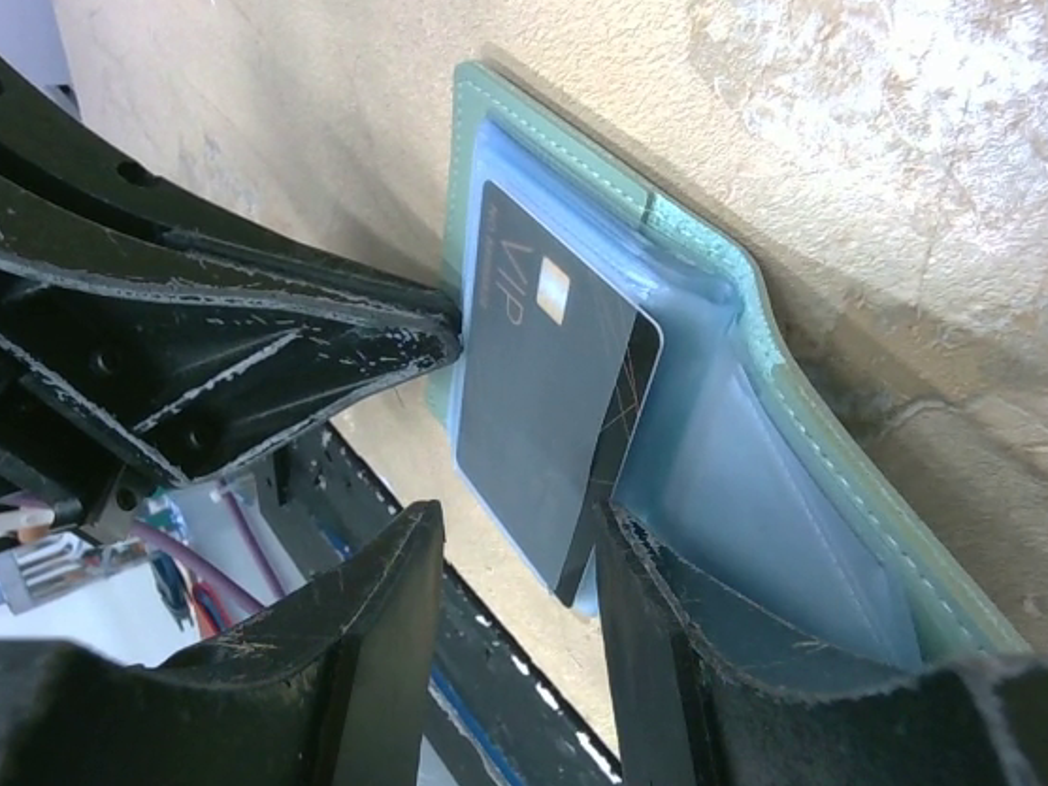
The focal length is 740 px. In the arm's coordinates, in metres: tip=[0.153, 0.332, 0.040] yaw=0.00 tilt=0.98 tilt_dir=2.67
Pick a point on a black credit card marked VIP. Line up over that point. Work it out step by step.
Black credit card marked VIP: pixel (555, 408)
Where the gripper would land: (567, 494)
Error right in the picture ≈ -0.004 m
Error up in the picture ≈ 0.019 m
Picture right, in the arm's axes = (cos(yaw), sin(yaw)) = (cos(0.00), sin(0.00)) = (1.000, 0.000)
Picture up, in the arm's axes = (-sin(yaw), cos(yaw)) = (0.000, 1.000)
Move = error right × picture right + error up × picture up = -0.004 × (1.000, 0.000) + 0.019 × (0.000, 1.000) = (-0.004, 0.019) m
Target = tip + move = (0.153, 0.332) + (-0.004, 0.019) = (0.149, 0.351) m
Length of the move = √((-0.004)² + 0.019²) = 0.019 m
Lined up already (within 0.02 m)? 0.019 < 0.02, so yes
